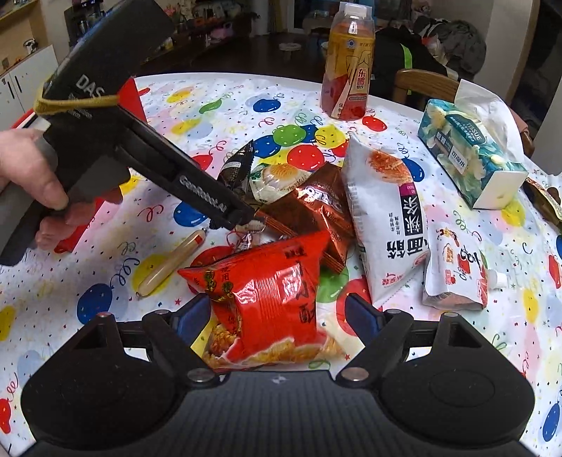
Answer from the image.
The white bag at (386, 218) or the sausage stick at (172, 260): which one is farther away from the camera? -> The sausage stick
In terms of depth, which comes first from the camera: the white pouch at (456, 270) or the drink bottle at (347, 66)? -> The white pouch
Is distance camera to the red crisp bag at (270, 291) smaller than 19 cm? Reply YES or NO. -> YES
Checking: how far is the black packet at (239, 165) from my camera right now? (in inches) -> About 8.4 in
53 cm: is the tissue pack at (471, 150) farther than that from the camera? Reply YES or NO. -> NO
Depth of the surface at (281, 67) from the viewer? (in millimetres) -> About 2352 mm
